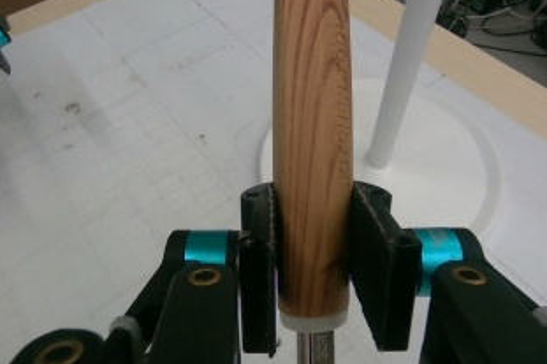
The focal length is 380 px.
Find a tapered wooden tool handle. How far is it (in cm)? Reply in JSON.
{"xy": [312, 109], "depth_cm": 9.4}
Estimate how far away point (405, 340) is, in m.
0.078
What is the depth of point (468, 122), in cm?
35.1
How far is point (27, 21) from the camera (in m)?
0.529
